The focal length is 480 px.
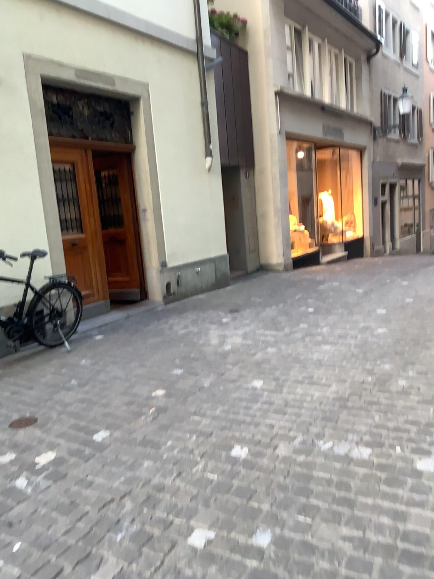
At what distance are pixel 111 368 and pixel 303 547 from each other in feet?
8.83

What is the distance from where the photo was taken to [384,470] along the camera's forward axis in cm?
231

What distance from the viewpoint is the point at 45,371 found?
168 inches

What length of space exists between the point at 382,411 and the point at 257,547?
137cm

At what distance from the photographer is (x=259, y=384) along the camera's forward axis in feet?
11.9

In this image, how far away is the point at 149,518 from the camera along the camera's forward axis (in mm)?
2152

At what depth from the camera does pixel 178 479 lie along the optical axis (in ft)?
8.01

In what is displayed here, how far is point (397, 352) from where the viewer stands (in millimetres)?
4004

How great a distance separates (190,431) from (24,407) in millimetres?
1361

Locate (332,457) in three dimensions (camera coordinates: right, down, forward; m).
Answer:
(0.60, 0.90, 2.49)

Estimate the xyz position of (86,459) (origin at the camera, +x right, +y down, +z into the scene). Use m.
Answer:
(-0.74, 1.00, 2.74)

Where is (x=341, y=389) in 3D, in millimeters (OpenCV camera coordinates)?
(882, 744, 3381)

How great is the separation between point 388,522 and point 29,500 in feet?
5.55

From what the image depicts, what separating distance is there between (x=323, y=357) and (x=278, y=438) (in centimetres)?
153

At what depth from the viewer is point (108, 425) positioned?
10.3 ft

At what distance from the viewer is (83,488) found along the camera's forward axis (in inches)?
96.3

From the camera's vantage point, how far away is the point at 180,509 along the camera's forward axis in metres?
2.19
